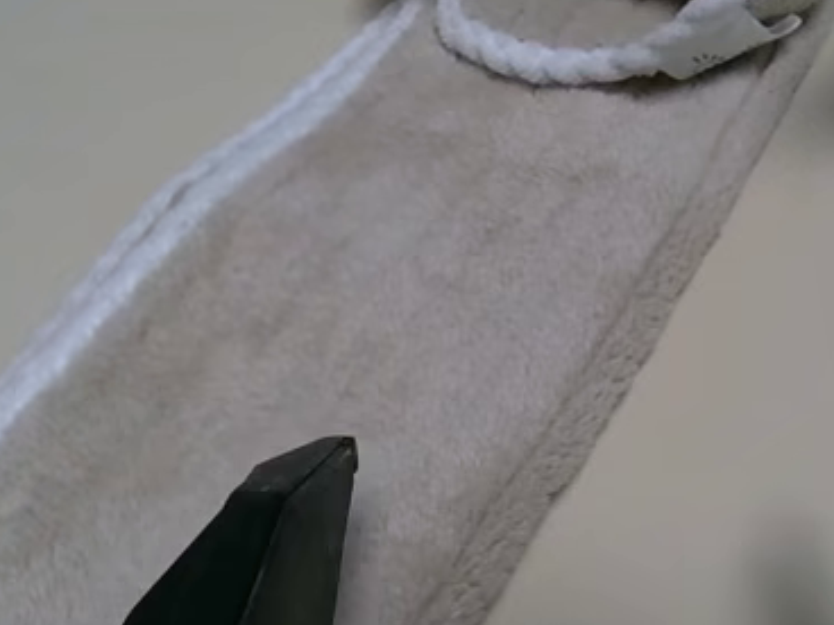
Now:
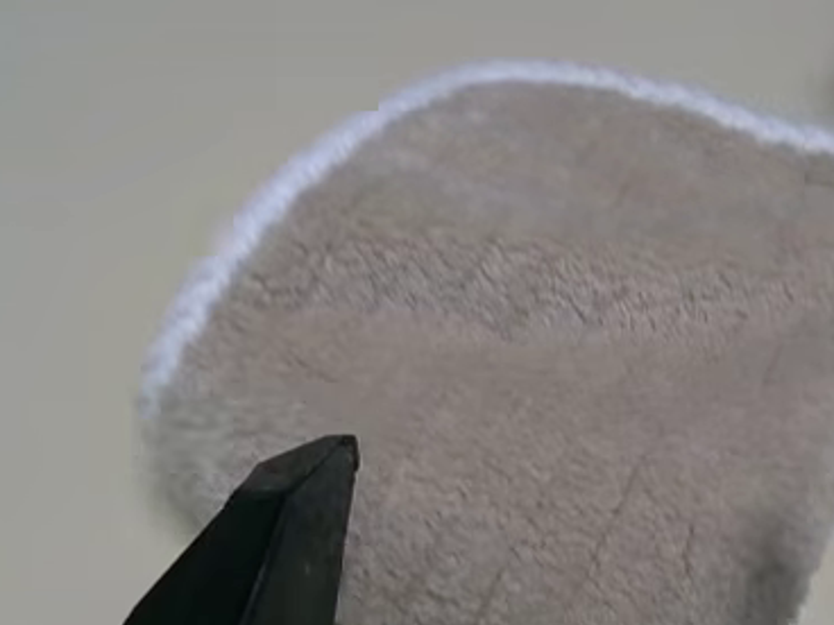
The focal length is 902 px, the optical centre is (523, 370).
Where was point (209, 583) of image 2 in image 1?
on the gripper
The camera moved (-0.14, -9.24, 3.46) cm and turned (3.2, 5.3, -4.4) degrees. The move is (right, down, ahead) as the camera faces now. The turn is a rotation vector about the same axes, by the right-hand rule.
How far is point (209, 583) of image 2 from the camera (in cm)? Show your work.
Same point in image 1: it moves with the camera, so can't triangulate
Estimated depth ≈ 8.4 cm
